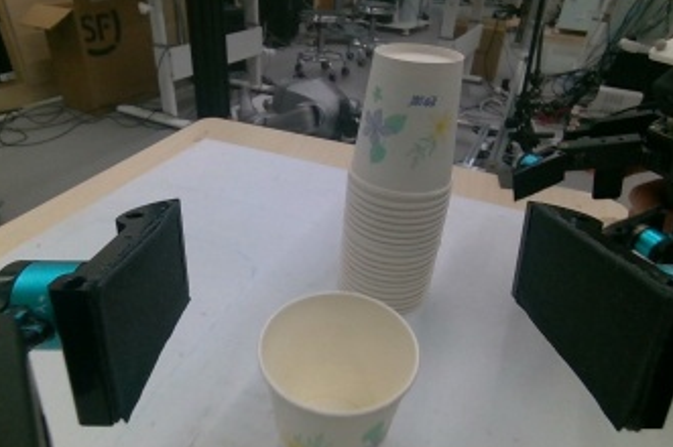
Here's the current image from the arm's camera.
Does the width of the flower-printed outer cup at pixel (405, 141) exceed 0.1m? no
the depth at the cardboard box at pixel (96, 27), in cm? roughly 213.6cm
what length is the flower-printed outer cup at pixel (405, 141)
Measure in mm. roughly 87mm
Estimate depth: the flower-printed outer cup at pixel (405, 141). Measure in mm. roughly 262mm
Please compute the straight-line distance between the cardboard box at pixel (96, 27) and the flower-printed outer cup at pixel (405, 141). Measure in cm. roughly 235.2cm
